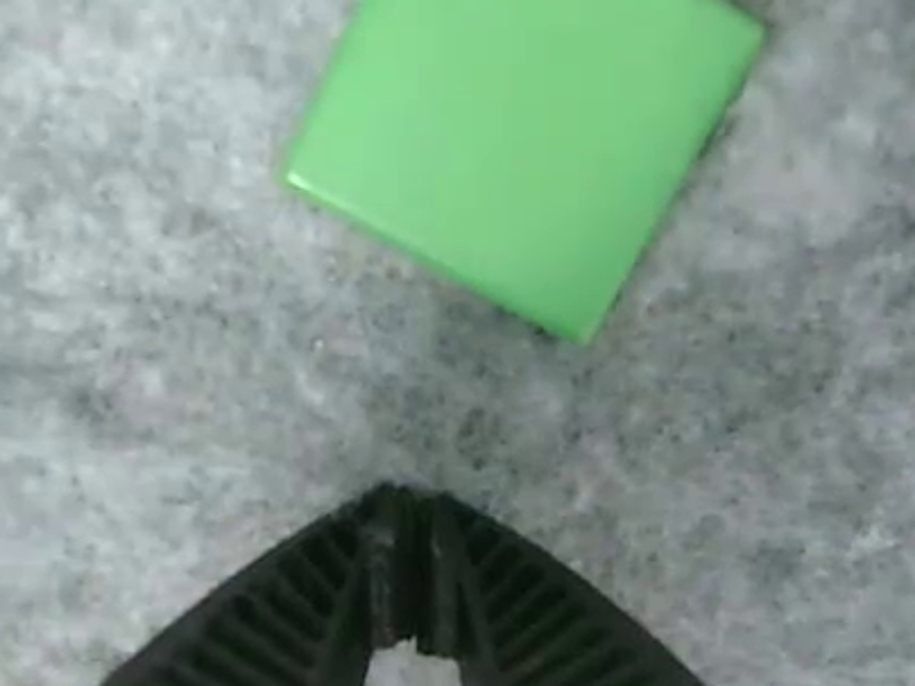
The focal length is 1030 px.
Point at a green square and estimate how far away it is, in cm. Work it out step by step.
Location: (528, 91)
Edges: (356, 4), (676, 189)
Span in pixels = √((676 - 356)² + (189 - 4)²) = 370 px
Physical span ≈ 3.4 cm
Depth = focal length × physical span / span in pixels = 1030 × 3.4 / 370 = 9.5 cm
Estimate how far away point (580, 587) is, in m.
0.100
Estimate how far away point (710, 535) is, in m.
0.118
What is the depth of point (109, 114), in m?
0.104
